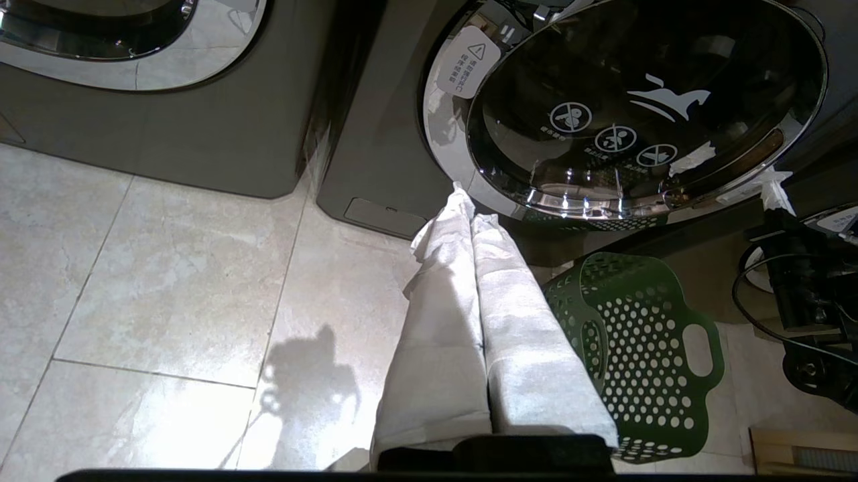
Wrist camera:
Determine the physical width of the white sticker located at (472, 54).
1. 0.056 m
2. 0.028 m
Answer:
1. 0.056 m
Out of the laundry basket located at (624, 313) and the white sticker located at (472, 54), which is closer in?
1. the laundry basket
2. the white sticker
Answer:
2. the white sticker
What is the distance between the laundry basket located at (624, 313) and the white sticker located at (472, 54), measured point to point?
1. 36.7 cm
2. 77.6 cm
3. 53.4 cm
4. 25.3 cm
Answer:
2. 77.6 cm
